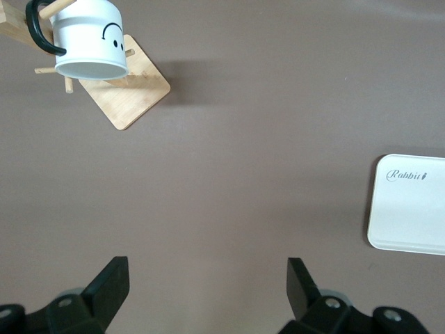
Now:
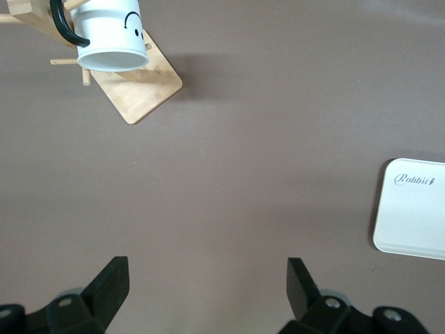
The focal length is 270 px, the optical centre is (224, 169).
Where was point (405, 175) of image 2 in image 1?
[397, 171]
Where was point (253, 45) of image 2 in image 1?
[239, 47]
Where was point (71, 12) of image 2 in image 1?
[51, 19]
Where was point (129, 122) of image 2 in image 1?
[119, 128]
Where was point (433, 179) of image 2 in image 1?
[425, 173]
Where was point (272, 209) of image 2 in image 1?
[265, 210]
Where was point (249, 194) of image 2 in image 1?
[241, 196]
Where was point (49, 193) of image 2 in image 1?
[42, 202]
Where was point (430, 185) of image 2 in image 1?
[423, 180]
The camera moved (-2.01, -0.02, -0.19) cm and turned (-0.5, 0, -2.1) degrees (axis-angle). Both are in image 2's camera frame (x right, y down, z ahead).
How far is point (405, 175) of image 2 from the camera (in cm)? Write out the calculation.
Match in image 1: (397, 171)
Lens distortion: small
Corrected for the turn = (397, 171) rotated by (0.5, 0, 2.1) degrees = (397, 175)
Shift in x = 397 − 405 = -8 px, too small to triangulate
Estimated depth ≈ 61.0 cm
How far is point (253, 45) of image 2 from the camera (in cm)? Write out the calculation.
Match in image 1: (239, 47)
Lens distortion: small
Corrected for the turn = (239, 47) rotated by (0.5, 0, 2.1) degrees = (244, 45)
Shift in x = 244 − 253 = -9 px, too small to triangulate
Estimated depth ≈ 60.2 cm
